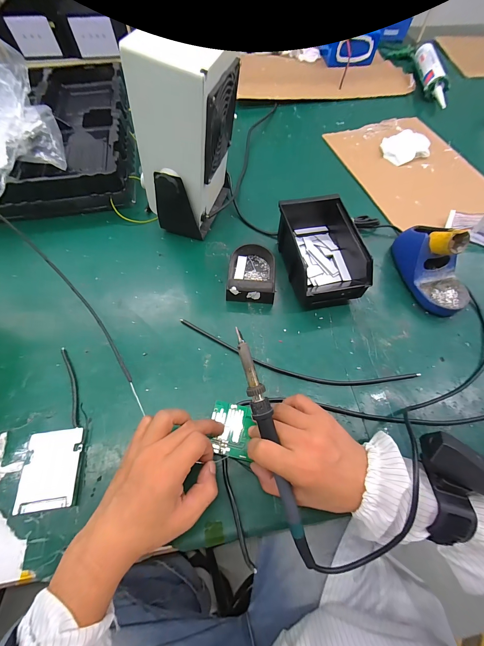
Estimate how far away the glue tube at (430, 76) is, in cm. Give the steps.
Edge pixels: (422, 44), (444, 108)
Actual size ≈ 18.6 cm
Size in pixels = √((444 − 422)² + (108 − 44)²) = 68 px
Focal length ≈ 260 px
Distance from the camera = focal length × actual size / size in pixels = 260 × 18.6 / 68 = 71.1 cm
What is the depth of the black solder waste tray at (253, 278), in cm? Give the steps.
Edge pixels: (250, 244), (250, 301)
Actual size ≈ 9.5 cm
Size in pixels = 301 − 244 = 57 px
Distance from the camera = focal length × actual size / size in pixels = 260 × 9.5 / 57 = 43.3 cm
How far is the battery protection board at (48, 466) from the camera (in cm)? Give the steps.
Edge pixels: (82, 428), (13, 515)
Actual size ≈ 13.0 cm
Size in pixels = √((82 − 13)² + (515 − 428)²) = 111 px
Distance from the camera = focal length × actual size / size in pixels = 260 × 13.0 / 111 = 30.5 cm
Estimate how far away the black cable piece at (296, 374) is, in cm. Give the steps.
Edge pixels: (180, 322), (419, 376)
Actual size ≈ 35.0 cm
Size in pixels = √((419 − 180)² + (376 − 322)²) = 245 px
Distance from the camera = focal length × actual size / size in pixels = 260 × 35.0 / 245 = 37.1 cm
